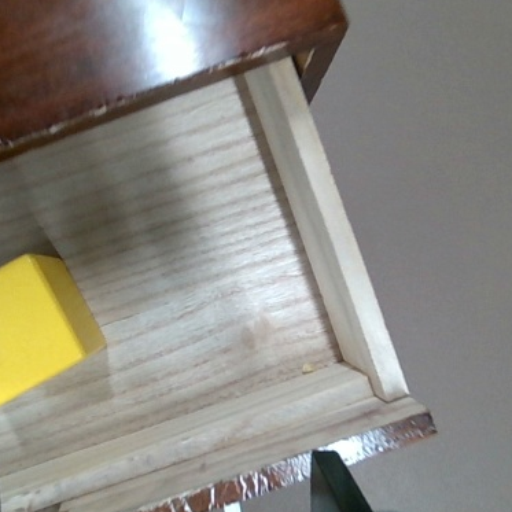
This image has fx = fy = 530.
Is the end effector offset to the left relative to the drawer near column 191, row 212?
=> Yes.
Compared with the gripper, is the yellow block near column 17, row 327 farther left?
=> Yes.
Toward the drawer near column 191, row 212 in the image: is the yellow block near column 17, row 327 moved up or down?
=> Up.
